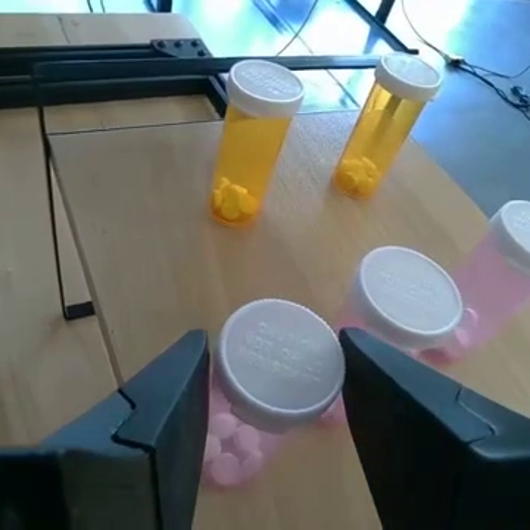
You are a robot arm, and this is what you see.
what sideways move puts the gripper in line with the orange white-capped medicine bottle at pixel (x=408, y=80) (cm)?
6 to the right
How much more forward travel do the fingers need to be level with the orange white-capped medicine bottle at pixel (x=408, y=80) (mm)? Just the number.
101
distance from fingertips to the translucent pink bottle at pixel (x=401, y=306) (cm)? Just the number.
3
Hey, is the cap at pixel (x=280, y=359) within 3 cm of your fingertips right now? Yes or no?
Yes.
